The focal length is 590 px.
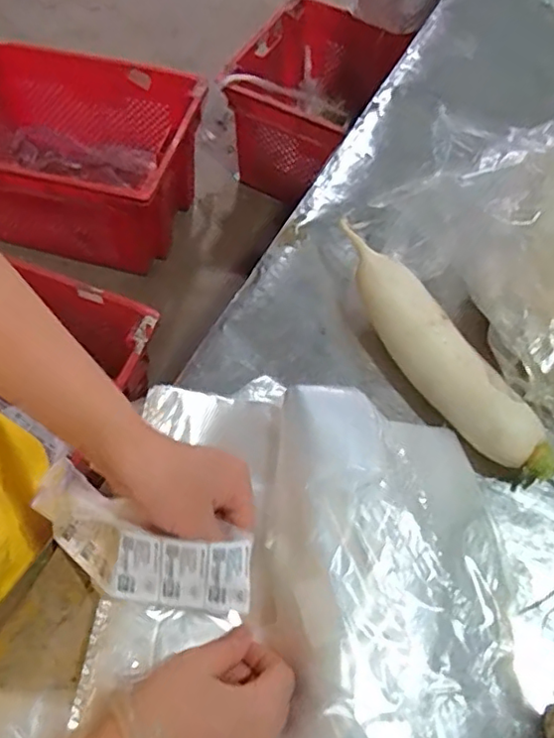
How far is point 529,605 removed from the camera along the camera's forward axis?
1.572 feet

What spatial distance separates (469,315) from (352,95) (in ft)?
4.824

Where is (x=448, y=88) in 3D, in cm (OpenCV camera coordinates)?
(20.9, -34.7, 78.3)

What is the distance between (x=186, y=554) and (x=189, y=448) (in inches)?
2.87

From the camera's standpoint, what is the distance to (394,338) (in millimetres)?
566

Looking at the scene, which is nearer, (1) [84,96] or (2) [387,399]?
(2) [387,399]

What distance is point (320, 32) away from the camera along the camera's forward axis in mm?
1838

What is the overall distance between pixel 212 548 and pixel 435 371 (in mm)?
260

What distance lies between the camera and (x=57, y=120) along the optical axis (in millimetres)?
1761

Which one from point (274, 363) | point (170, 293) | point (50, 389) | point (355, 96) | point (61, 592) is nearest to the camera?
point (50, 389)

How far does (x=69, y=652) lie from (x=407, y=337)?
0.388m

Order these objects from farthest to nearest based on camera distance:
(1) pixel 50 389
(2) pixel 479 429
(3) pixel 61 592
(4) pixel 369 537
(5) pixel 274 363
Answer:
(5) pixel 274 363
(2) pixel 479 429
(3) pixel 61 592
(4) pixel 369 537
(1) pixel 50 389

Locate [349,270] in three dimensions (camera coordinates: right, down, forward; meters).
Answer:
(0.075, -0.103, 0.646)

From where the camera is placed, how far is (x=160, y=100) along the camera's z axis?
1.655m

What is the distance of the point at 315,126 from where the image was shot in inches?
62.48

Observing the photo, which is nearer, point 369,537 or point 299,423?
point 369,537

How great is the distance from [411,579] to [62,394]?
10.15 inches

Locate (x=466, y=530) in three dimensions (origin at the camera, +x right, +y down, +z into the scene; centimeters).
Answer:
(14.2, 12.3, 46.0)

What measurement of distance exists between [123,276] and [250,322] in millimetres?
1158

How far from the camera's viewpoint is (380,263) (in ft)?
1.879

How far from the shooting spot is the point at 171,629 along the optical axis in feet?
1.376

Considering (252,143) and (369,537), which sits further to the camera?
(252,143)

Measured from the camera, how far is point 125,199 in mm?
1416
